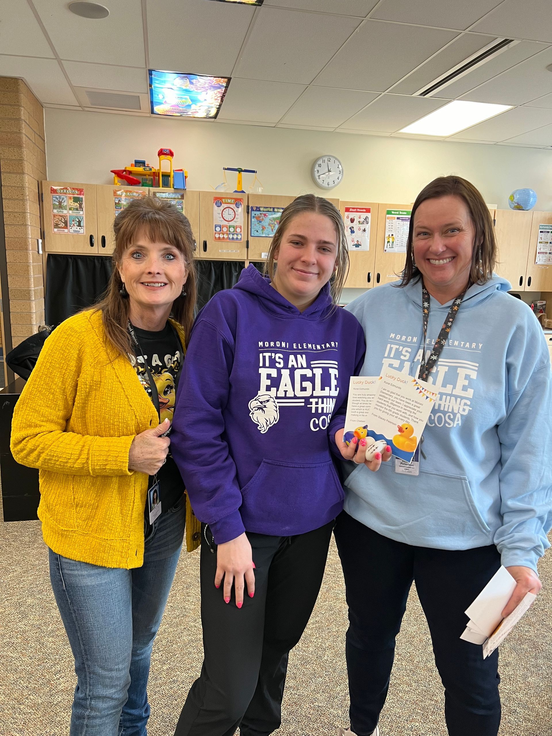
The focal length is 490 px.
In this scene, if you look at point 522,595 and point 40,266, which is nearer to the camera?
point 522,595

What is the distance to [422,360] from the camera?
1.30 metres

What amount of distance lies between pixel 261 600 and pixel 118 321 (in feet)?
2.55

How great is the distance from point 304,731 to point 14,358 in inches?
83.7

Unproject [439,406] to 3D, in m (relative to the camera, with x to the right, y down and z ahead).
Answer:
(0.41, 0.10, 1.24)

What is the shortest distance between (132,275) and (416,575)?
3.55ft

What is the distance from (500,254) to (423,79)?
2.55 meters

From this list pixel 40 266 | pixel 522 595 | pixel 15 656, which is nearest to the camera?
pixel 522 595

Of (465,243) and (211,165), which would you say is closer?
(465,243)

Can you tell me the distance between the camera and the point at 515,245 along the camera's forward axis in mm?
5461

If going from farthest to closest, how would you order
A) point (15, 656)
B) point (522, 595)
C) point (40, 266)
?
point (40, 266) → point (15, 656) → point (522, 595)

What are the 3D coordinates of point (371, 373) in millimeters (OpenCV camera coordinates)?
(257, 16, 1330)

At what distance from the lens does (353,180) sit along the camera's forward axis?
17.5 feet

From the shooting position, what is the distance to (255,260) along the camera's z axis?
4762mm

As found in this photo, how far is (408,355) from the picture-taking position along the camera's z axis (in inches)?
51.6

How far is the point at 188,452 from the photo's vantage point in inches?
45.2

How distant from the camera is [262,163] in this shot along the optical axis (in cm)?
509

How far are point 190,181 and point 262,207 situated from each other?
2.85 feet

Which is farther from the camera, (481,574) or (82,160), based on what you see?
(82,160)

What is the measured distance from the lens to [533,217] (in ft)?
17.8

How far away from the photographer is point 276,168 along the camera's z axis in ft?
16.8

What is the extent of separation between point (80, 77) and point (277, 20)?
5.82 ft

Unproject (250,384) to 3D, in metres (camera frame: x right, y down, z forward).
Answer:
(-0.06, 0.04, 1.19)
